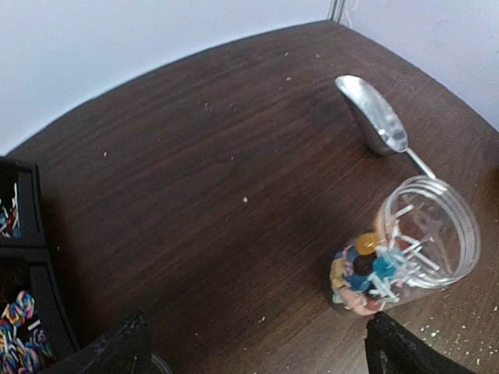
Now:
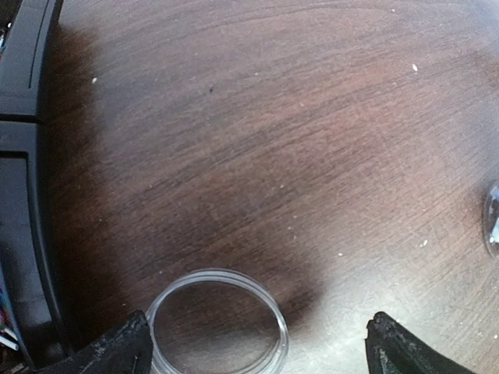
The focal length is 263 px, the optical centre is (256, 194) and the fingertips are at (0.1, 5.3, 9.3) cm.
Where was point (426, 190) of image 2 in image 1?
[256, 284]
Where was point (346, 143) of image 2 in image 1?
[192, 268]
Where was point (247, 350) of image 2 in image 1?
out of view
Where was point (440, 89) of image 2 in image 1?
[268, 206]
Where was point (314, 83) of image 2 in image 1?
[171, 236]
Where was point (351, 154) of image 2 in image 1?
[196, 274]
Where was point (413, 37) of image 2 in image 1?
[246, 174]
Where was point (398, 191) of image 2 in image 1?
[233, 289]
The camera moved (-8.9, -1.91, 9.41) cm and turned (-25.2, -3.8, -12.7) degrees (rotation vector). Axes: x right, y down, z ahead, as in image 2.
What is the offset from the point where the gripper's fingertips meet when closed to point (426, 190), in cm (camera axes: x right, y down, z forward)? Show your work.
Match in image 1: (256, 284)
Lens distortion: too large to triangulate
Estimated depth ≈ 13.1 cm
Right of the camera ≈ 9.9 cm
Down from the camera ≈ -0.3 cm
From the fingertips = (right, down, depth) − fingertips = (9.9, -0.3, 13.1) − (0.1, 5.3, 9.3) = (9.8, -5.6, 3.8) cm
Is that point where the fingertips would close? no
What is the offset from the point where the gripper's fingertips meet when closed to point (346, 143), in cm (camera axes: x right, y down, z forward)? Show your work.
Match in image 1: (192, 268)
Lens distortion: too large to triangulate
Estimated depth ≈ 12.9 cm
Right of the camera ≈ 4.7 cm
Down from the camera ≈ -2.7 cm
From the fingertips = (right, down, depth) − fingertips = (4.7, -2.7, 12.9) − (0.1, 5.3, 9.3) = (4.6, -8.0, 3.6) cm
Is that point where the fingertips would close? no
